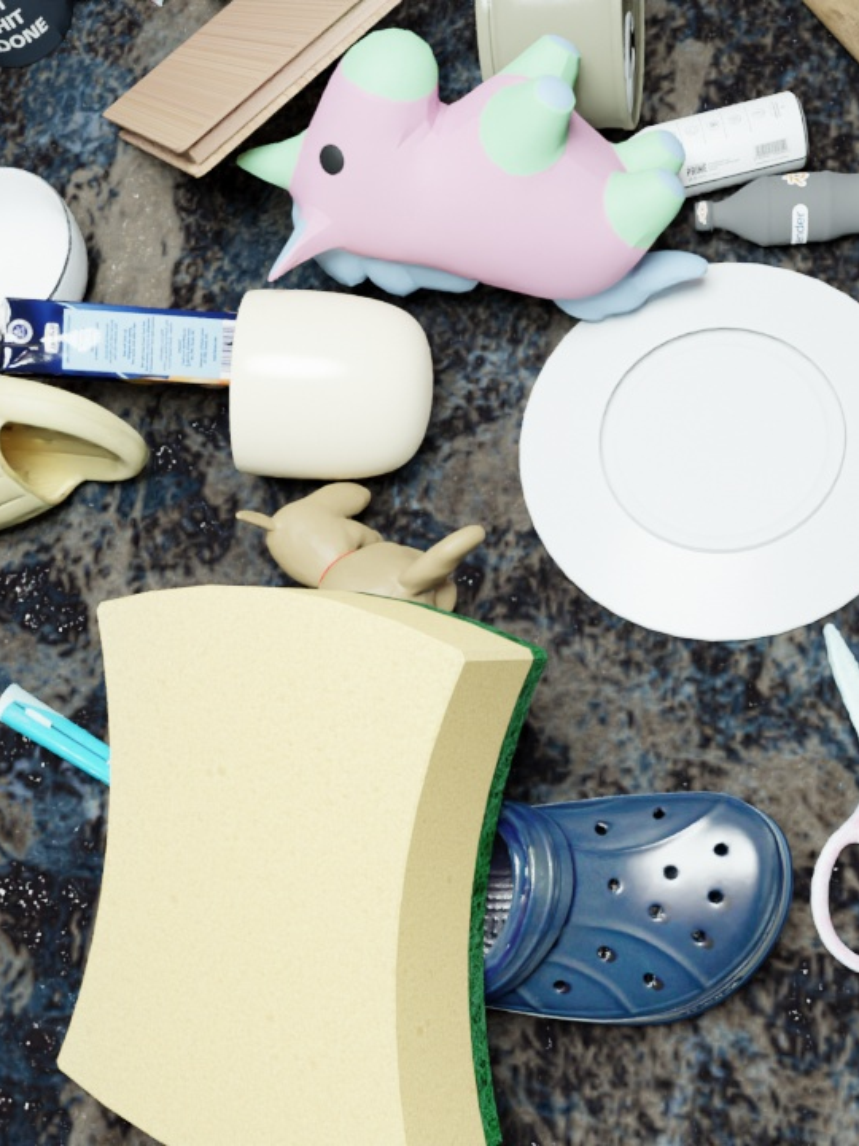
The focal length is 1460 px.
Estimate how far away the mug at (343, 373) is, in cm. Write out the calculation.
Opposite edges: (228, 383), (433, 383)
Real span ≈ 10.9 cm
Apparent span = 433 - 228 = 205 px
Depth = focal length · real span / apparent span = 1460 · 10.9 / 205 = 77.6 cm
